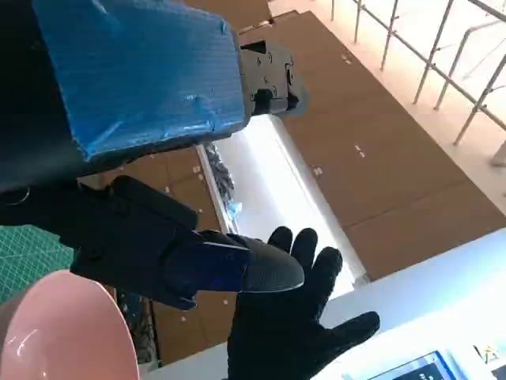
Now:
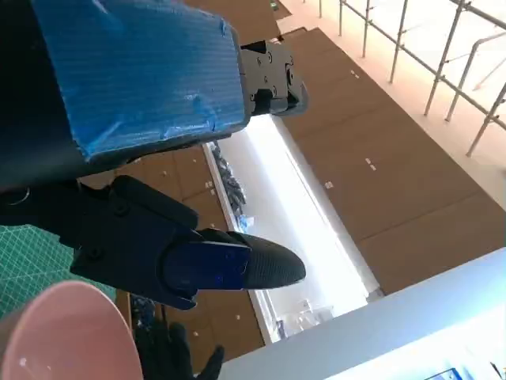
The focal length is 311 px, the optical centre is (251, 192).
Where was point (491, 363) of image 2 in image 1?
[474, 346]
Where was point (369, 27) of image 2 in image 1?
[362, 12]
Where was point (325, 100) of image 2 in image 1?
[316, 85]
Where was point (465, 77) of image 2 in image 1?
[455, 66]
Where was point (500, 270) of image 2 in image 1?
[485, 256]
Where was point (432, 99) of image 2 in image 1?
[422, 87]
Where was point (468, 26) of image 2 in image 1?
[460, 13]
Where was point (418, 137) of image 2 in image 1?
[408, 125]
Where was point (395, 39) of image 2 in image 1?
[388, 25]
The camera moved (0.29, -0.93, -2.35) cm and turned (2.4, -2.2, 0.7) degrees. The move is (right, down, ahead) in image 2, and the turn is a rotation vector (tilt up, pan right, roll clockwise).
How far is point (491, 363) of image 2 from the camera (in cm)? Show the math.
Match in image 1: (474, 346)
Lens distortion: small
With the camera's turn undone = (474, 346) rotated by (-2.4, 2.2, -0.7) degrees = (500, 364)
Shift in x = 500 − 491 = 9 px, too small to triangulate
Depth ≈ 85.4 cm
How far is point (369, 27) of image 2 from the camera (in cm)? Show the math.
Match in image 1: (362, 12)
Lens distortion: small
With the camera's turn undone = (362, 12) rotated by (-2.4, 2.2, -0.7) degrees = (371, 25)
Shift in x = 371 − 369 = 2 px, too small to triangulate
Depth ≈ 313.1 cm
